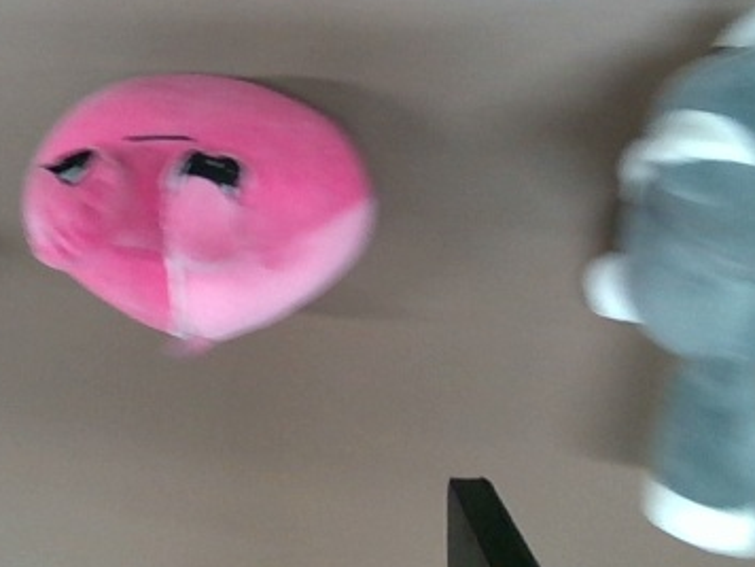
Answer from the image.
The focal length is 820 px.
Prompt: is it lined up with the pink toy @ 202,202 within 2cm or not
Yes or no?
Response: No.

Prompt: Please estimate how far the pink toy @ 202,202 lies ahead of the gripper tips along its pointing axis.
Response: The axial distance from the jaws to the pink toy @ 202,202 is 18.6cm.

